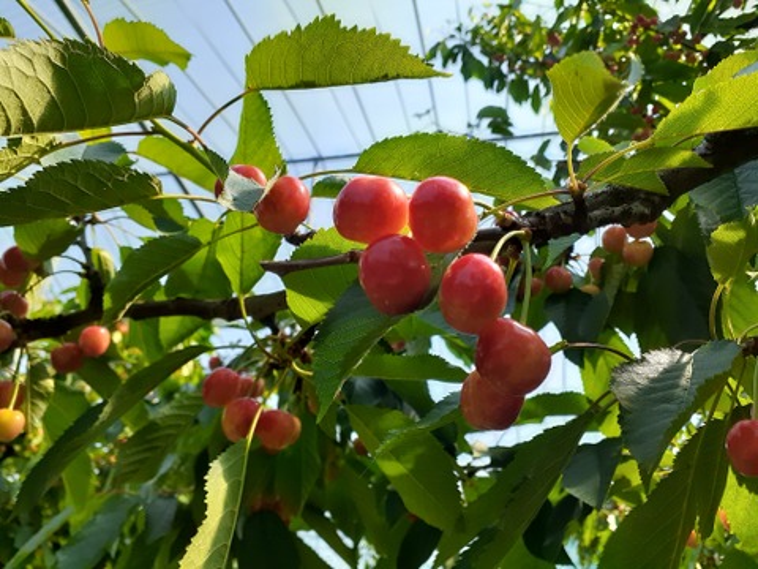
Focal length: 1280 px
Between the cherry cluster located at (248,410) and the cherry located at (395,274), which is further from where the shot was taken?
cherry cluster
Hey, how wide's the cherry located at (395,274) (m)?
0.022
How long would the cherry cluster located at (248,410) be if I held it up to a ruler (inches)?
2.1
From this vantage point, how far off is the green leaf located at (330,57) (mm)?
422
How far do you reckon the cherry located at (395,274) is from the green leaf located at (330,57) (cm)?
9.6
